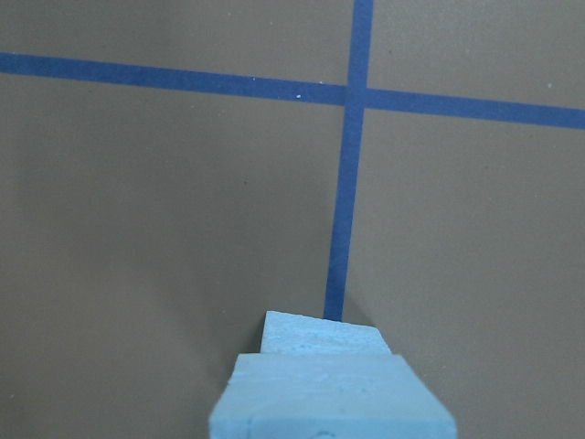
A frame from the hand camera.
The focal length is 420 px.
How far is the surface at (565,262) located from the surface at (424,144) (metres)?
0.098

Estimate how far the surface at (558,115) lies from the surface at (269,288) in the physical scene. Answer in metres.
0.174

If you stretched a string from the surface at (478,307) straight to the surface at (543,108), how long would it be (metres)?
0.108

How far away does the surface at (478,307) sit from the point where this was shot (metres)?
0.225

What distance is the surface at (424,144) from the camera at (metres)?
0.217

